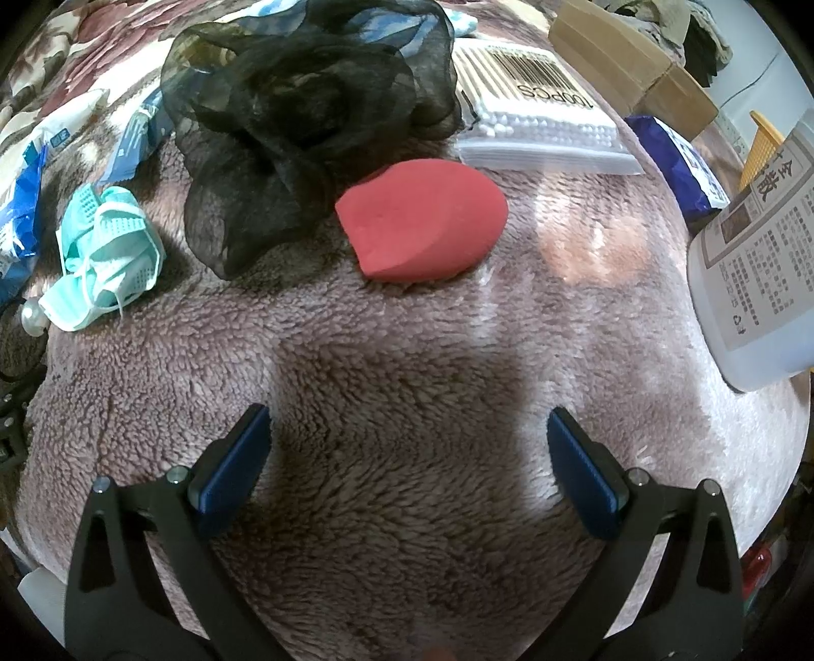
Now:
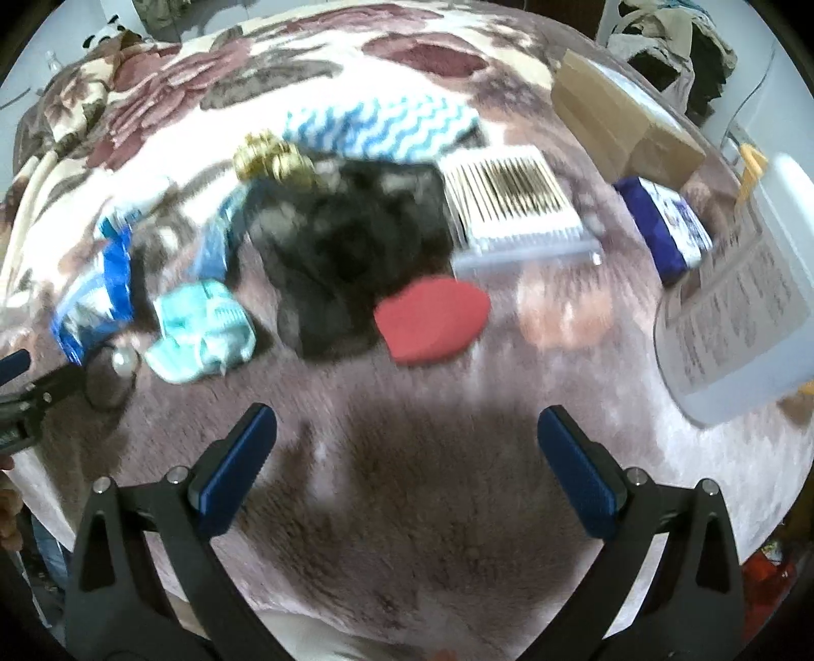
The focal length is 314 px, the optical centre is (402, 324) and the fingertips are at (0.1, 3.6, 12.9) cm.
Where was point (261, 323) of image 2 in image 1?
[177, 242]
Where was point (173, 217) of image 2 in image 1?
[99, 130]
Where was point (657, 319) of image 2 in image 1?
[689, 262]
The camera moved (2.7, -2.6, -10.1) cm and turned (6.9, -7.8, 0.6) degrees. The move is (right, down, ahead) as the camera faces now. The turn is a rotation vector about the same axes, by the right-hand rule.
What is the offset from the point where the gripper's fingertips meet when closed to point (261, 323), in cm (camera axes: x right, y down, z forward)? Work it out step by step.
Same point in image 1: (177, 242)
Lens distortion: too large to triangulate
Depth by eye ≈ 17.1 cm
Right of the camera ≈ -8.2 cm
Down from the camera ≈ -0.1 cm
From the fingertips = (right, down, depth) - fingertips = (-8.2, -0.1, 17.1) - (0.1, 3.6, 12.9) = (-8.3, -3.7, 4.2) cm
Between the fingers? no
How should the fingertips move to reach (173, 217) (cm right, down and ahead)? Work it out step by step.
Same point in image 1: (99, 130)
Lens distortion: too large to triangulate
Depth by eye ≈ 19.9 cm
Right of the camera ≈ -19.1 cm
Down from the camera ≈ -8.9 cm
From the fingertips = (right, down, depth) - fingertips = (-19.1, -8.9, 19.9) - (0.1, 3.6, 12.9) = (-19.2, -12.5, 7.0) cm
Between the fingers? no
